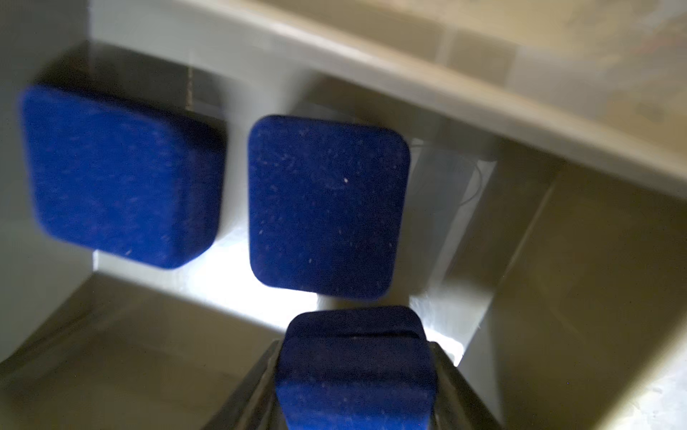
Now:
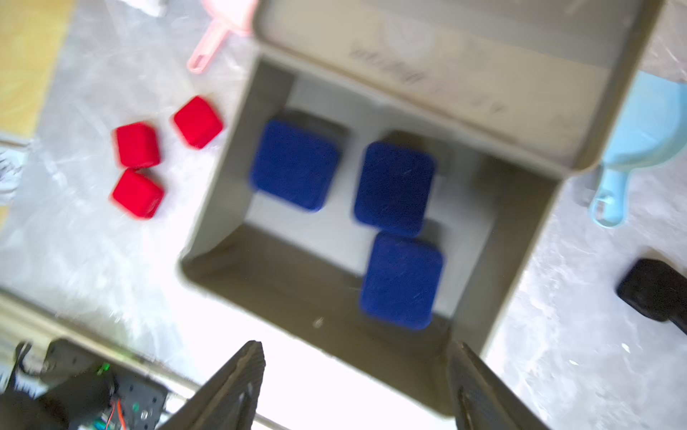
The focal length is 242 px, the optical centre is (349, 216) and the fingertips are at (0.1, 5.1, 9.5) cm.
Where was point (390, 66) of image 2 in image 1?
out of view
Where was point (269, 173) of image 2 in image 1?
[68, 205]
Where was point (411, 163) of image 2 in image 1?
[355, 158]
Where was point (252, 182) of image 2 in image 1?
[45, 224]
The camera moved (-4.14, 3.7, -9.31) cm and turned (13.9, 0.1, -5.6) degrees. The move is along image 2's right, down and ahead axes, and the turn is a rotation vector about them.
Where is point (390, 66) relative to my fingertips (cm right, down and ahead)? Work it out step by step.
Same point in image 1: out of view, so can't triangulate
Depth by eye ≈ 13.6 cm
Right of the camera ≈ 2.3 cm
Down from the camera ≈ -7.9 cm
Offset = (right, down, depth) - fingertips = (2.3, -7.9, 13.6) - (0.1, 5.1, 9.5) = (2.2, -13.0, 4.1) cm
Between the fingers? no
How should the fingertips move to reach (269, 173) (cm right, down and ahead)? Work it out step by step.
Same point in image 1: (68, 205)
Lens distortion: small
Without the rotation = (68, 205) rotated by (-13.9, -0.1, 5.6) degrees = (65, 236)
Shift in x = 65 - 269 = -204 px
Pixels from centre = 65 - 349 = -284 px
Depth = (focal length * move right - pixels from centre * move ahead) / shift = (242 * (-4.14) - (-284) * (-9.31)) / (-204) = (-1001.88 - 2644.04) / (-204) = -3645.92 / (-204) = 17.9 cm
Right of the camera ≈ -5.9 cm
Down from the camera ≈ -2.9 cm
Offset = (right, down, depth) - fingertips = (-5.9, -2.9, 17.9) - (0.1, 5.1, 9.5) = (-6.0, -8.0, 8.4) cm
Between the fingers? no
